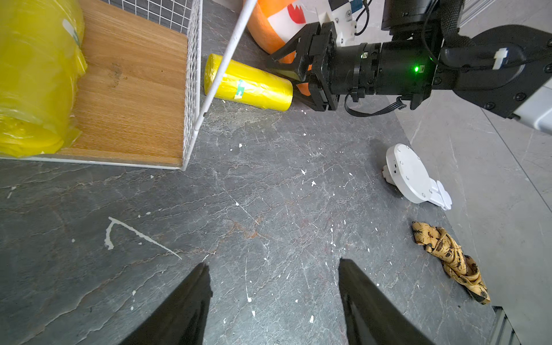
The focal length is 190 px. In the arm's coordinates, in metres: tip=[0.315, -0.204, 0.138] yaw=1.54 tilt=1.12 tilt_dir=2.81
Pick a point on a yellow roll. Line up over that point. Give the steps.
Yellow roll: pixel (250, 86)
Where the gripper would land: (208, 284)
Gap right in the image ≈ 0.005 m
Gap up in the image ≈ 0.222 m
Image right, in the arm's axes = (cos(yaw), sin(yaw)) = (cos(1.54), sin(1.54)) = (0.031, 1.000)
Image up, in the arm's axes = (-sin(yaw), cos(yaw)) = (-1.000, 0.031)
Move = gap right × image right + gap up × image up = 0.005 × (0.031, 1.000) + 0.222 × (-1.000, 0.031) = (-0.222, 0.012) m
New position = tip + move = (0.315, -0.204) + (-0.222, 0.012) = (0.093, -0.192) m
Distance to move = √((-0.222)² + 0.012²) = 0.222 m
Lined up before the move (within 0.02 m)? 0.222 ≥ 0.02, so no
